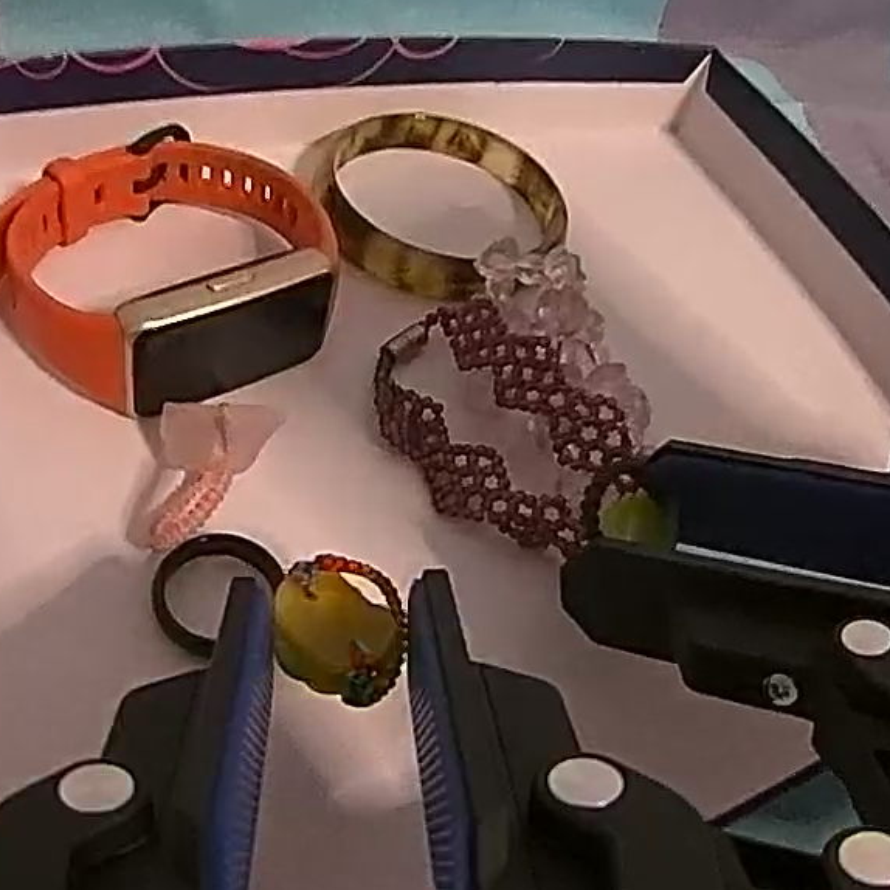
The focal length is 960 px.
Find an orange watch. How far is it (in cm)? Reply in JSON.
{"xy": [225, 331], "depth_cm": 16.8}
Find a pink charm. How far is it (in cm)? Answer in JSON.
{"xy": [208, 442], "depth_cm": 16.3}
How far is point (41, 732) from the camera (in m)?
0.13
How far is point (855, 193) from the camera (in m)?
0.23
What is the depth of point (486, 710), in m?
0.09
